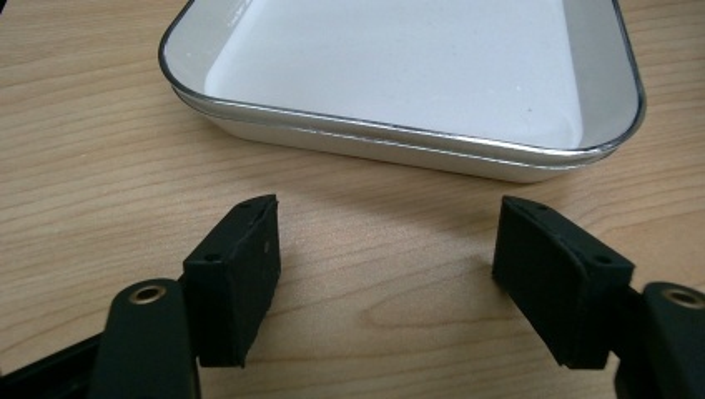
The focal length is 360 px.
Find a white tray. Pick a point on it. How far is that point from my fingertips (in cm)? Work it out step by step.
Where the fingertips would meet: pixel (383, 223), depth ≈ 11.4 cm
White tray: pixel (399, 70), depth ≈ 14.9 cm
Ahead = object depth − fingertip depth = 14.9 − 11.4 = 3.5 cm
Right of the fingertips ≈ 1.0 cm
Down from the fingertips ≈ -6.1 cm
Distance = √(ahead² + right² + down²) = √(3.5² + 1.0² + (-6.1)²) = 7.1 cm
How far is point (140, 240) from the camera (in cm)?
11.7
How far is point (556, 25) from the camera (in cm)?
16.3
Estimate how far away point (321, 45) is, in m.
0.157
